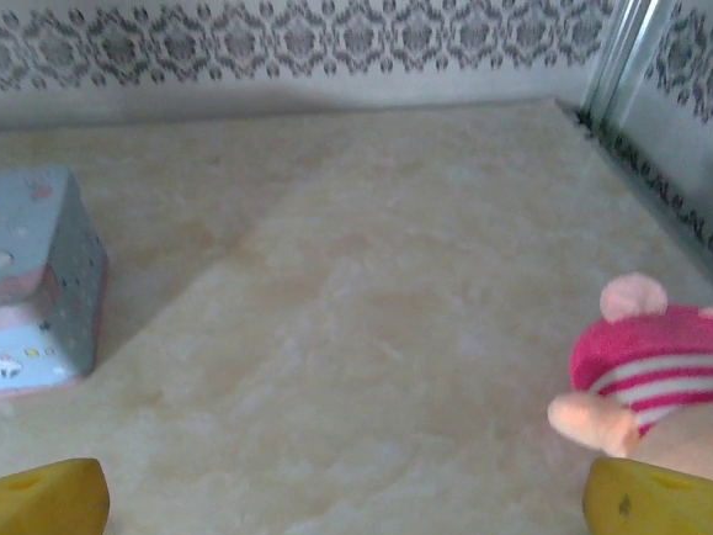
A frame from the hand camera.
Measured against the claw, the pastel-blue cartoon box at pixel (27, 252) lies left.
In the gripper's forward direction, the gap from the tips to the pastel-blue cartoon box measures 17.7 cm.
